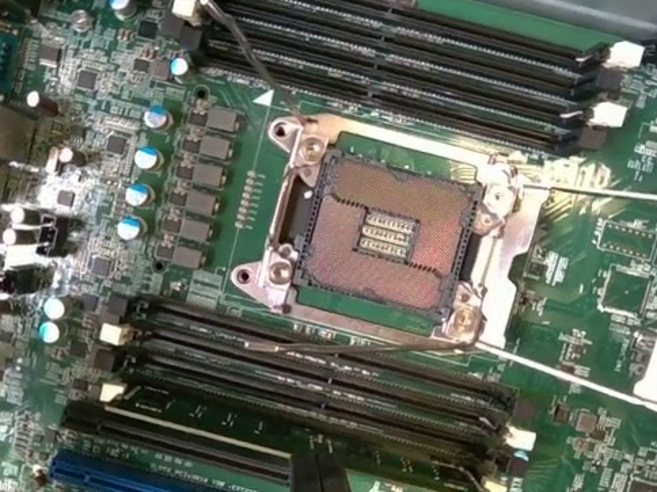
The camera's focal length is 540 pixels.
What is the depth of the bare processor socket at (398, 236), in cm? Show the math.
Physical span ≈ 5.8 cm
Edges: (312, 216), (464, 253)
Apparent span = √((464 − 312)² + (253 − 216)²) = 156 px
Distance from the camera = focal length × physical span / apparent span = 540 × 5.8 / 156 = 20.1 cm
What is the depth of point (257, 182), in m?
0.200
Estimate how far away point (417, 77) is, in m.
0.192
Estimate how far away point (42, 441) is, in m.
0.210
